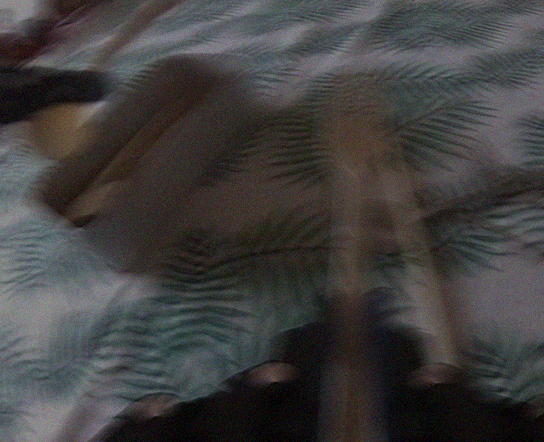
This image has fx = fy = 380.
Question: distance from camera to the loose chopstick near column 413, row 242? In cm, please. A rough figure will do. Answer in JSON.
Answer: {"result_cm": 22}

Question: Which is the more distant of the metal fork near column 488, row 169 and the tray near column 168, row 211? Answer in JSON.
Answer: {"result": "tray"}

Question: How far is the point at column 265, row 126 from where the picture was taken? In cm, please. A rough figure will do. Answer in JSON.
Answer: {"result_cm": 33}

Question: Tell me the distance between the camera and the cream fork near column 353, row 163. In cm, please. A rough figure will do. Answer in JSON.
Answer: {"result_cm": 15}

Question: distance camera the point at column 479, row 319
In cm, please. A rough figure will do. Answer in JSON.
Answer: {"result_cm": 18}

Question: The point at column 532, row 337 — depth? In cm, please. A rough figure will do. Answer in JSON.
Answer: {"result_cm": 17}

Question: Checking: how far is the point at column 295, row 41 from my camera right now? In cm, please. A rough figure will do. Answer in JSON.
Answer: {"result_cm": 42}

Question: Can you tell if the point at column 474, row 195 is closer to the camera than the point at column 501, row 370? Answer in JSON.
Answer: {"result": false}

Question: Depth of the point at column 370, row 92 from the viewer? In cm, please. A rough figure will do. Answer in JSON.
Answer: {"result_cm": 17}

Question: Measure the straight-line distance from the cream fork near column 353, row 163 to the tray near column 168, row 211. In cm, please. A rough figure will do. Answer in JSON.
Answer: {"result_cm": 17}

